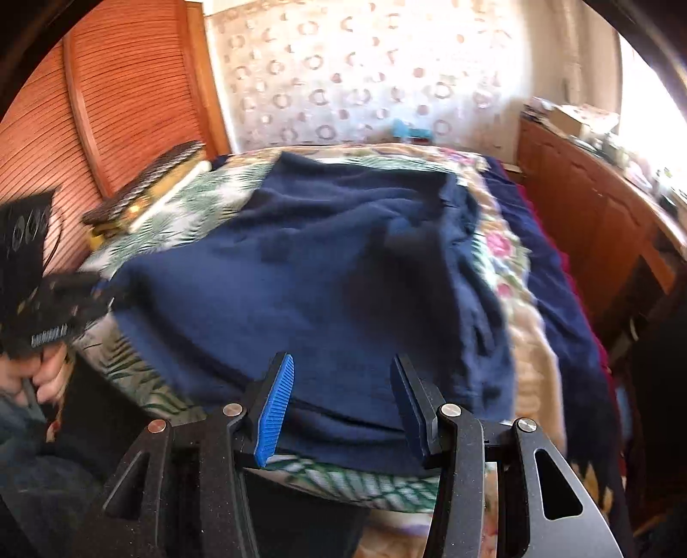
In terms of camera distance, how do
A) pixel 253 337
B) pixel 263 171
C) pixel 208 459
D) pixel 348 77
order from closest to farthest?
pixel 208 459, pixel 253 337, pixel 263 171, pixel 348 77

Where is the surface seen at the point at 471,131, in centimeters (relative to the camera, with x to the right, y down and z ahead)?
(95.3, -121.1, 153.9)

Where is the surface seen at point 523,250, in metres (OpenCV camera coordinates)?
(0.511, -0.124, 0.625)

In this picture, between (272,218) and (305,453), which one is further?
(272,218)

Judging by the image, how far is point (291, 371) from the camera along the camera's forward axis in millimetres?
106

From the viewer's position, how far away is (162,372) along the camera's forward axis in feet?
0.460

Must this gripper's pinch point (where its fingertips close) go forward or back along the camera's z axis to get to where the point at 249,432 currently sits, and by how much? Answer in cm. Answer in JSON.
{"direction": "back", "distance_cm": 6.3}

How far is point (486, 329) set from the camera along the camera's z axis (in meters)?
0.150

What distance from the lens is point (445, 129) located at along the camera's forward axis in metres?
1.594

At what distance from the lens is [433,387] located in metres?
0.086

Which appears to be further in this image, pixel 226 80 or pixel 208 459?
pixel 226 80

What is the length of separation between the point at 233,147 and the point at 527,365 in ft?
8.343

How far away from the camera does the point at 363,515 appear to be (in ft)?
0.370

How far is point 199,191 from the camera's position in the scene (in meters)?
0.418

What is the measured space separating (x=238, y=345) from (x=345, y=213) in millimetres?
144

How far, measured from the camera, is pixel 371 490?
0.117 m

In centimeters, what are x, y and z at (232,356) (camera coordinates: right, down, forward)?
(-6.7, 3.8, 15.0)

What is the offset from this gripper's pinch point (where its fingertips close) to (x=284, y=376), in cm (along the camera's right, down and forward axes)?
(-2.3, -0.5, -3.2)

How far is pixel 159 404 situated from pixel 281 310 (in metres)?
0.121

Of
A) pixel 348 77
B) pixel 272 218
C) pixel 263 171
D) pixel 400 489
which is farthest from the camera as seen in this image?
pixel 348 77

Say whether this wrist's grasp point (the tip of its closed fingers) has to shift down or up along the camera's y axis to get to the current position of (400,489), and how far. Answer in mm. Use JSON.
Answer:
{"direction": "down", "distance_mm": 70}

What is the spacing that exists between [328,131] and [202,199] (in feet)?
5.935

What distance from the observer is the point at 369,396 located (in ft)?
0.456

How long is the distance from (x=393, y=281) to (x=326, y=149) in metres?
1.299

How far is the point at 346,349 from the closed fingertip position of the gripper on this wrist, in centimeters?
3.0

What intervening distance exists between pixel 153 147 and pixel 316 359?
119.2cm
